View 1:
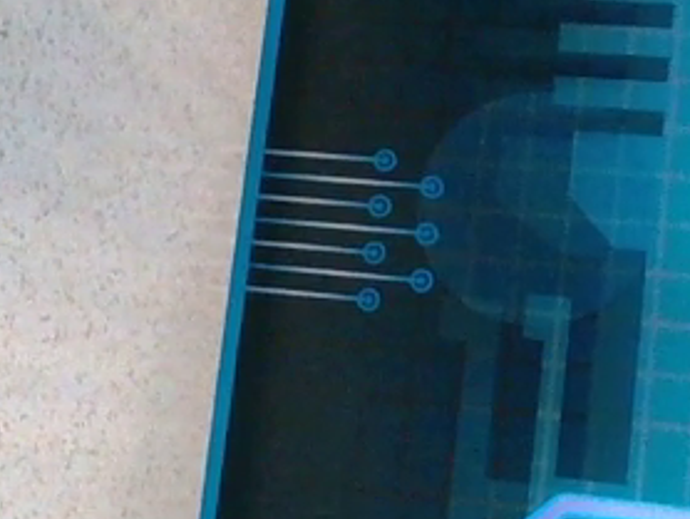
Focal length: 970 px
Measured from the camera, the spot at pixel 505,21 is 775 mm away.
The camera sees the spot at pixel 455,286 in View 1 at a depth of 736 mm.
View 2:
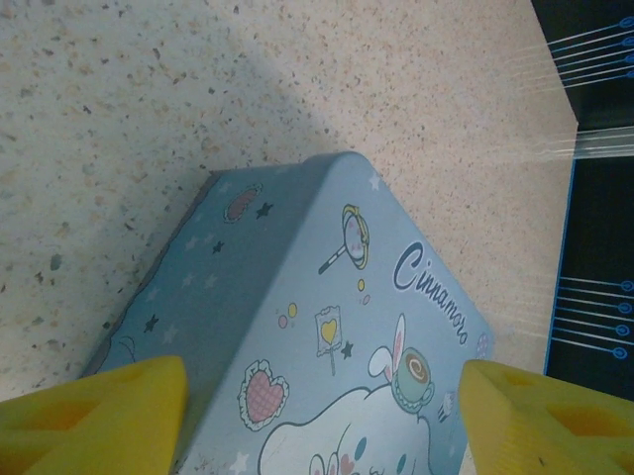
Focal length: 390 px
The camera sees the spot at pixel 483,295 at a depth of 412 mm.
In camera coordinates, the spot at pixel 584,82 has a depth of 581 mm.
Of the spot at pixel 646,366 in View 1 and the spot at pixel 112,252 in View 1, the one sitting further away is the spot at pixel 646,366 in View 1.
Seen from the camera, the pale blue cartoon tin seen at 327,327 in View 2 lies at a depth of 117 mm.
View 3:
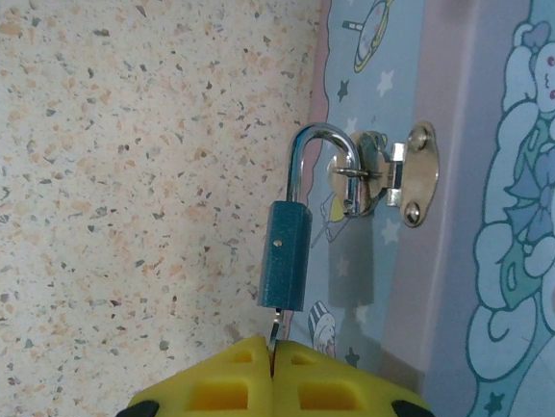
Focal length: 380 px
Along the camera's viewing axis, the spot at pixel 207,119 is 129 mm out.
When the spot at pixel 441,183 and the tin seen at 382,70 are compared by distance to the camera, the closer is the spot at pixel 441,183.
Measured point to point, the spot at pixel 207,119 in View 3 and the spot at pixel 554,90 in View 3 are 95 mm apart.
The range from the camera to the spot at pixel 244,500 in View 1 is 730 mm.
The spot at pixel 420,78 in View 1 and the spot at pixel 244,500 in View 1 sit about 356 mm from each other.
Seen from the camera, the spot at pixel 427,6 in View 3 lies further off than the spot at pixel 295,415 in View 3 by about 26 mm.
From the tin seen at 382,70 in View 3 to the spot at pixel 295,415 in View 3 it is 83 mm.
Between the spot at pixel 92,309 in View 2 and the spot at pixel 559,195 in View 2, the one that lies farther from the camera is the spot at pixel 559,195 in View 2.
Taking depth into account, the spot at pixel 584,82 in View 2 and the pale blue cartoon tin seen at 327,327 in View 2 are 670 mm apart.
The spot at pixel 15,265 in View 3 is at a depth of 112 mm.
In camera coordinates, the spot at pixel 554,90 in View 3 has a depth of 80 mm.
